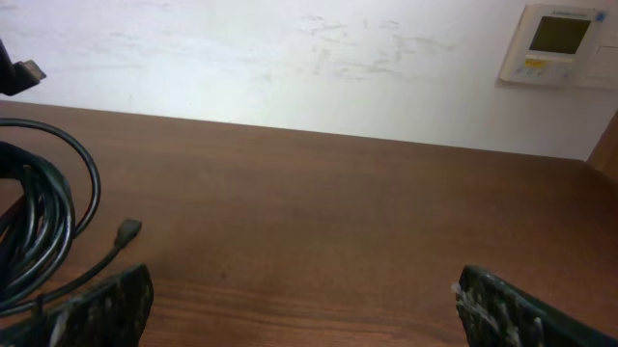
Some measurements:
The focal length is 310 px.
Looking at the image, does the small connector seen at [129, 227] sit to the right of the end effector? -> No
How much reach is still needed along the approach axis to get level with the small connector seen at [129, 227]? Answer in cm. -> 21.7cm
